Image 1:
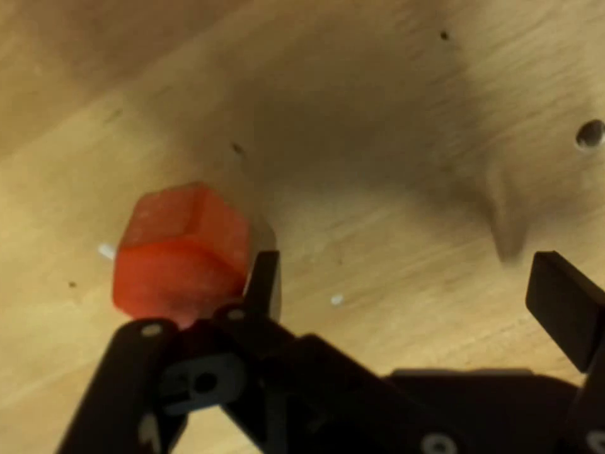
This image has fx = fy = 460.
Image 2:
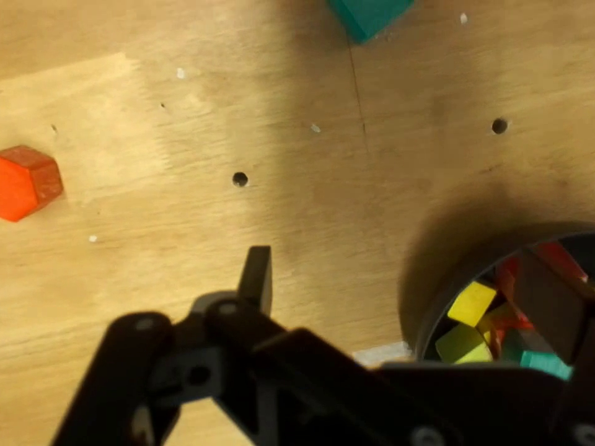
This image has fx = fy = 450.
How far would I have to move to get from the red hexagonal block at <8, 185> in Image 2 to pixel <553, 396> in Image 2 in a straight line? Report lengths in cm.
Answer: Estimated: 27.3 centimetres.
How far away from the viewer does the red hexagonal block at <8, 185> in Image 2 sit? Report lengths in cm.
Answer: 25.5 centimetres.
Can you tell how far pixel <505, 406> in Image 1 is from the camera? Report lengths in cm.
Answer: Looks like 8.5 centimetres.
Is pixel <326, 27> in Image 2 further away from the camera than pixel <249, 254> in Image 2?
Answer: yes
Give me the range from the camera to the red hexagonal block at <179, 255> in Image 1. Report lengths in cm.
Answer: Its depth is about 12.4 centimetres.
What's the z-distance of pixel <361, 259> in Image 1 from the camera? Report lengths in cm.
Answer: Depth: 16.2 centimetres.
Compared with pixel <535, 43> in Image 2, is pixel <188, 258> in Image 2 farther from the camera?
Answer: yes
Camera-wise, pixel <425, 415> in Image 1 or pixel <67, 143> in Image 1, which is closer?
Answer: Going with pixel <425, 415> in Image 1.
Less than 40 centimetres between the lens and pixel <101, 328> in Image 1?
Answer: yes
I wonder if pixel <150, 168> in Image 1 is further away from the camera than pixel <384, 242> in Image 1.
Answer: no
